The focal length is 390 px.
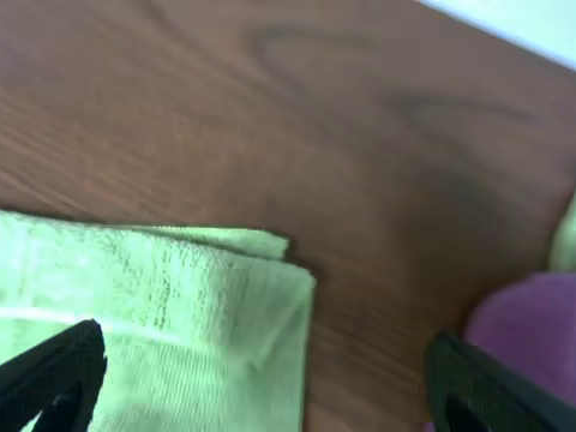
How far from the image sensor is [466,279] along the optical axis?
236mm

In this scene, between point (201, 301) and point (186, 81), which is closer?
point (201, 301)

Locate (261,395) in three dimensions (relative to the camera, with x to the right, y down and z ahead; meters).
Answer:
(-0.014, 0.089, 0.191)

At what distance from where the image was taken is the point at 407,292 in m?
0.226

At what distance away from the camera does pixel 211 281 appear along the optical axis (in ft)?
0.633

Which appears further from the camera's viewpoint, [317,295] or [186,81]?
[186,81]

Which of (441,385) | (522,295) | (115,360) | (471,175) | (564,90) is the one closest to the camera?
(441,385)

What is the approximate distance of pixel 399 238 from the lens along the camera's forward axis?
236 mm

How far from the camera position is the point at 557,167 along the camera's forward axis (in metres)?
0.281

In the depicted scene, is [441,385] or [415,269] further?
[415,269]

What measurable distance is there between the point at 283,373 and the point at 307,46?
0.214 meters

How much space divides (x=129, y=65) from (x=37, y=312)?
156mm

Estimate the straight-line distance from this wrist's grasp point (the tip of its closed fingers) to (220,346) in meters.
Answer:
0.102

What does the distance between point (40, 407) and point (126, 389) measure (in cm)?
12.6

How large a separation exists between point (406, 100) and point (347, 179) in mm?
80

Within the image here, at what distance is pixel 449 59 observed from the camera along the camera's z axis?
297 millimetres

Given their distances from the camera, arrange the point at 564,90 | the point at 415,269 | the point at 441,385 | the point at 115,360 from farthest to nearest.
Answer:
the point at 564,90
the point at 415,269
the point at 115,360
the point at 441,385

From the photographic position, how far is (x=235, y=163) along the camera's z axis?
0.231 meters

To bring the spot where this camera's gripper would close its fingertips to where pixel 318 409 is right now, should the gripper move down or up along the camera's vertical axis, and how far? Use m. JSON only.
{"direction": "down", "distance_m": 0.062}

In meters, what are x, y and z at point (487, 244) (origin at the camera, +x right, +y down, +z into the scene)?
(0.123, 0.017, 0.247)

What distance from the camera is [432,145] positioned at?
0.265 meters

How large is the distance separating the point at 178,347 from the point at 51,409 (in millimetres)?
112

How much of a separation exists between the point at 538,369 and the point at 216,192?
6.96 inches

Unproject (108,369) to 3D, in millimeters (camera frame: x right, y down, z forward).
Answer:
(-86, 73, 181)

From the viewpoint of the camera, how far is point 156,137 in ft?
0.743

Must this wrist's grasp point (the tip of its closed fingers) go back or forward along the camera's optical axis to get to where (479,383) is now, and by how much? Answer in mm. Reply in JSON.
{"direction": "back", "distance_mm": 20}

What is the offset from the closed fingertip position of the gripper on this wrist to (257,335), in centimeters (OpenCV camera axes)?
(-1.0, 2.7, 10.6)
